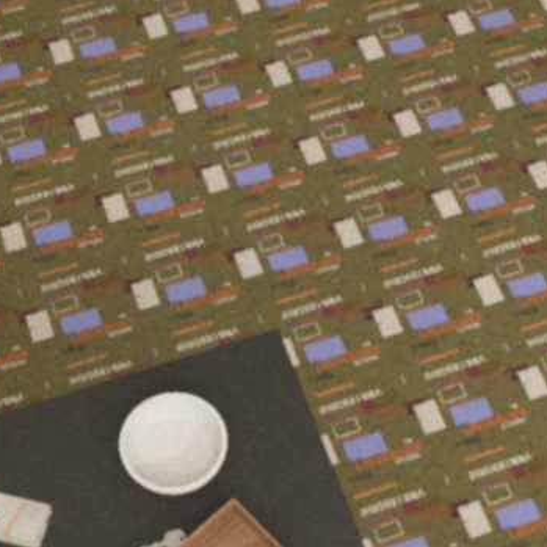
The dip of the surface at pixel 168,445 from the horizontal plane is 0°.
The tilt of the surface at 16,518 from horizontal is 33°.
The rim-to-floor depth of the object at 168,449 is 1.1 inches.
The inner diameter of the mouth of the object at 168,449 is 3.8 inches.
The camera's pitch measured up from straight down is 30°.
